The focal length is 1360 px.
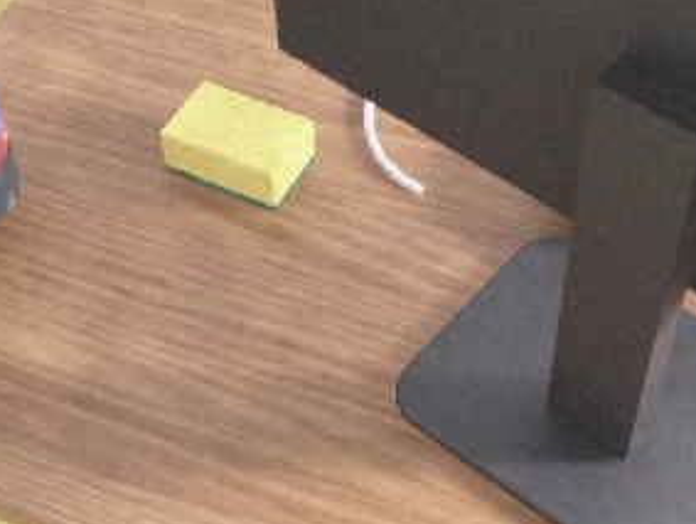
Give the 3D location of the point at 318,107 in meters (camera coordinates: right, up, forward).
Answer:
(-0.021, 0.111, 0.977)

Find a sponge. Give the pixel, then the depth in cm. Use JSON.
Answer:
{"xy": [239, 146], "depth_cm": 90.3}

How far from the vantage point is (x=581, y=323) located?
2.371 feet

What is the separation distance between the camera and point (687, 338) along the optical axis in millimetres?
834

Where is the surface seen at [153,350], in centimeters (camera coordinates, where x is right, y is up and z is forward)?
(-12.1, -5.5, 85.3)

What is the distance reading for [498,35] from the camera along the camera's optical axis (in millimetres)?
659

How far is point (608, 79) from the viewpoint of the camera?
59.3 centimetres

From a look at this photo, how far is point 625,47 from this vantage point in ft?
1.99

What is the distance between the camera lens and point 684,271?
2.178 feet

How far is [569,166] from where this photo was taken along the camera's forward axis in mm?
688

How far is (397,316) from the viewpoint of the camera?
0.86 metres
